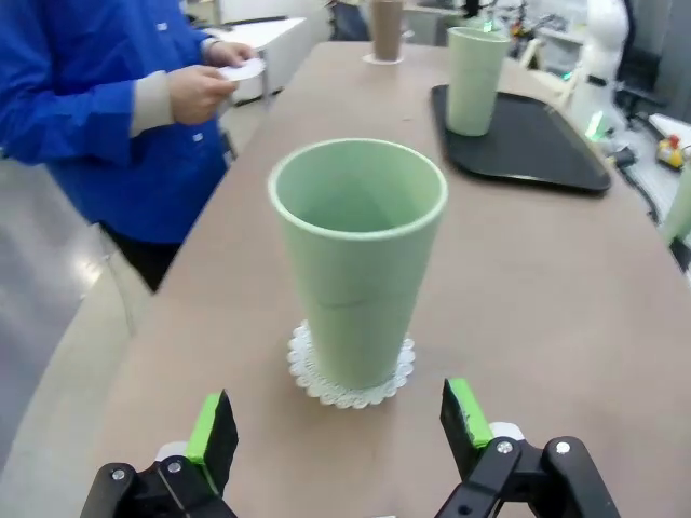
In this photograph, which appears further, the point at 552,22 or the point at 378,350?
the point at 552,22

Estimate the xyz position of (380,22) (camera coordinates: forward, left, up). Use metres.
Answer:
(0.775, -0.094, 0.562)

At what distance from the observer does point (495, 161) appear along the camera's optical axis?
492 mm

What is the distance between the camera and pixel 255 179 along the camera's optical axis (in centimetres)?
47.1

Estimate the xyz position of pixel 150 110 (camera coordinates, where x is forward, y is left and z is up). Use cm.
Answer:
(47.7, 26.6, 22.0)

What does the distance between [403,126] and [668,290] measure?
444mm

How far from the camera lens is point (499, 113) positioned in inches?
24.81

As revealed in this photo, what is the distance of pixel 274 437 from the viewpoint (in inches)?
9.70

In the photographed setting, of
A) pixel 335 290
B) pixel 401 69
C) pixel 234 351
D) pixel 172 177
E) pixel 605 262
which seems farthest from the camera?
pixel 401 69

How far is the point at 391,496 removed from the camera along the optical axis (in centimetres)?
21.7

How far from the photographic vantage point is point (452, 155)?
49.1 cm

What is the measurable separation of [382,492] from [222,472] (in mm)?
150

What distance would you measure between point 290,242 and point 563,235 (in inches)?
13.65

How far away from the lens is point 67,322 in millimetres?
1392

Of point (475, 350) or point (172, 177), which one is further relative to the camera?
point (172, 177)

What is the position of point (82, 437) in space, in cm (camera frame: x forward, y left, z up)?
(104.8, 88.0, -58.4)

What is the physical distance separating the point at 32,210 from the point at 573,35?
11.555ft

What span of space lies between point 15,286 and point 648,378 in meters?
2.324

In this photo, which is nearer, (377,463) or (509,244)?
(377,463)

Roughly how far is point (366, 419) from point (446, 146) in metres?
0.397

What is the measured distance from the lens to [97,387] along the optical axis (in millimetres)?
1193

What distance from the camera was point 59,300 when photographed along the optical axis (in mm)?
1470

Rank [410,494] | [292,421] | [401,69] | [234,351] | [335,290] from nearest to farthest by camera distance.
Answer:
[335,290] < [410,494] < [292,421] < [234,351] < [401,69]
